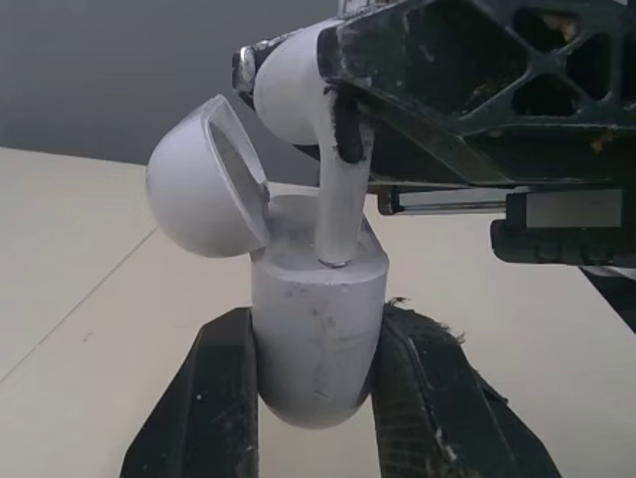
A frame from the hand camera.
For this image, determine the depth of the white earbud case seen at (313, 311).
7.6 cm

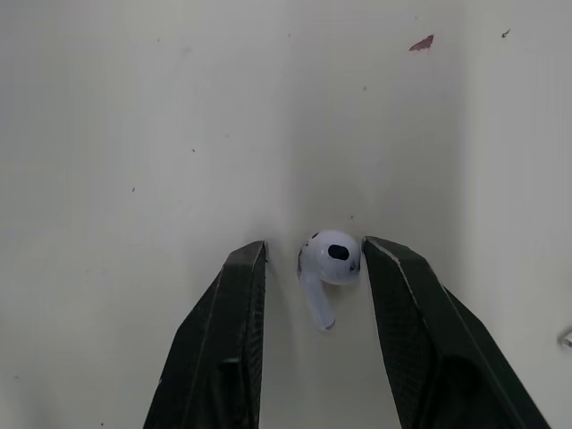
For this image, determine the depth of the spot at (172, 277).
10.6 cm

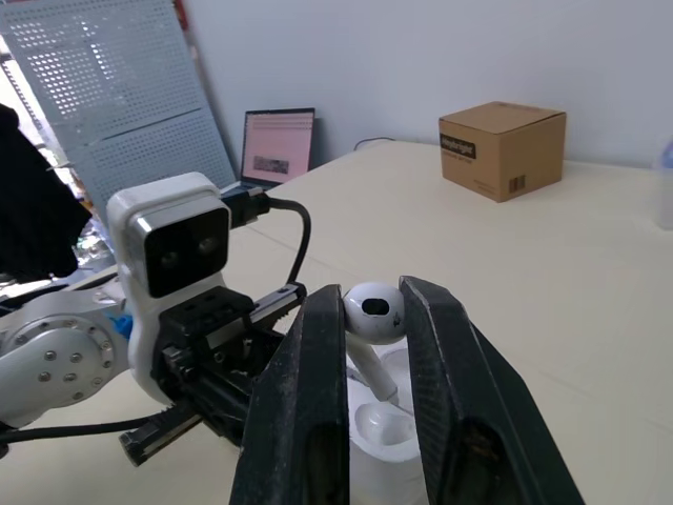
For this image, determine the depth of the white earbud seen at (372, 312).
9.5 cm

